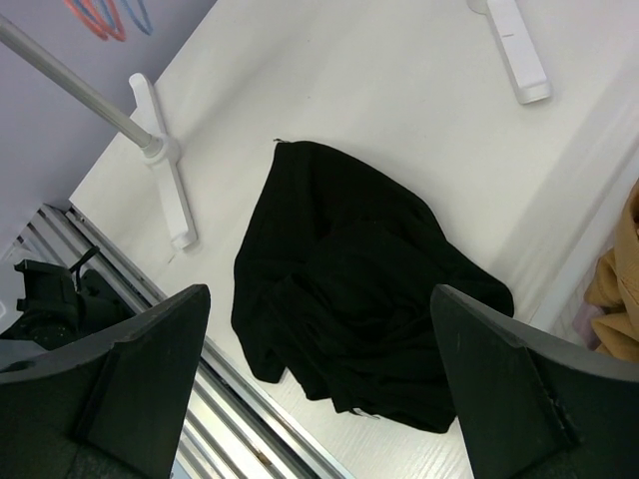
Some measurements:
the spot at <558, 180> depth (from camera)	0.399 m.
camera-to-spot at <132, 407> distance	0.091 m.
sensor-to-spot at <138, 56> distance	0.700 m.
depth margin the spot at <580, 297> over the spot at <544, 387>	0.220 m.
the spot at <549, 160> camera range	0.408 m.
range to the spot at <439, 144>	0.460 m.
